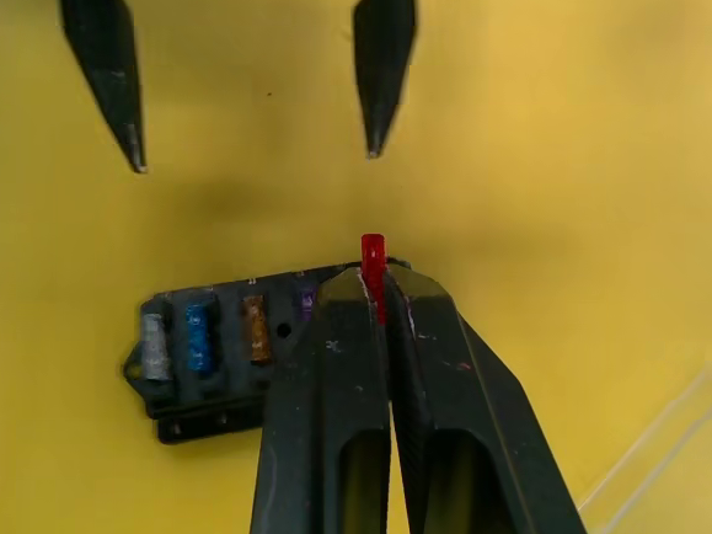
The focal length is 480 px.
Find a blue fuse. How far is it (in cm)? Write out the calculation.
Position in the image: (201, 352)
Endpoints: (198, 305), (202, 373)
Span in pixels = sqrt((202 - 198)**2 + (373 - 305)**2) = 68 px
Actual span ~ 2.1 cm
Distance = focal length * actual span / span in pixels = 480 * 2.1 / 68 = 14.8 cm
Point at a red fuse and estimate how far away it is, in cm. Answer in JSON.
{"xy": [373, 243], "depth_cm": 10.2}
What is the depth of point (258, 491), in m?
0.054
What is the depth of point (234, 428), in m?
0.155
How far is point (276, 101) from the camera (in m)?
0.194
